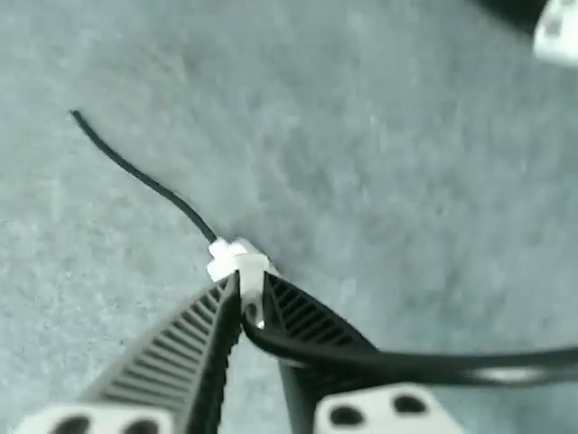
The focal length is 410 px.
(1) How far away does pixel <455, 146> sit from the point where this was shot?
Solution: 19.8 centimeters.
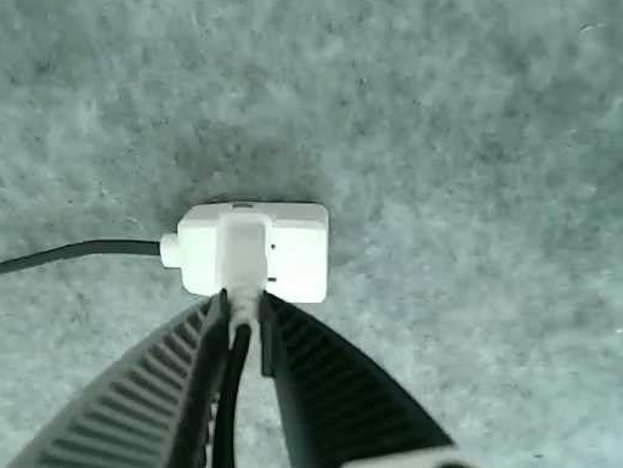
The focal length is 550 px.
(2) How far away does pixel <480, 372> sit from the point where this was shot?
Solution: 22.1 centimeters.
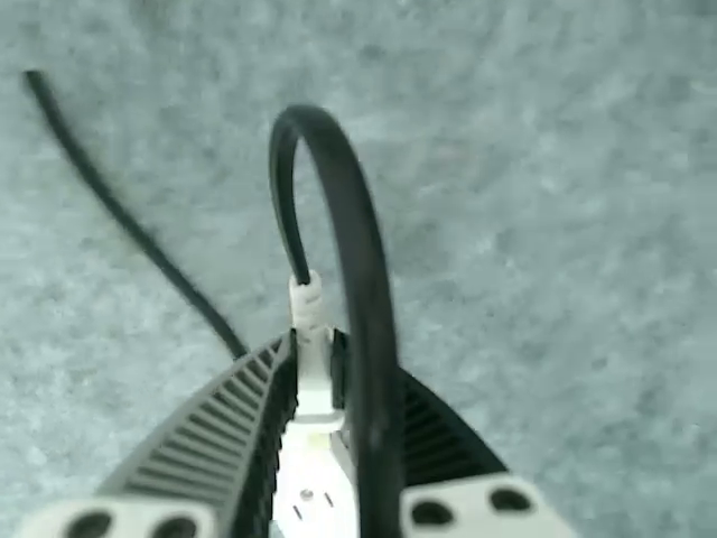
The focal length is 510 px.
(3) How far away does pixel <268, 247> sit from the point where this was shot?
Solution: 13.3 centimeters.
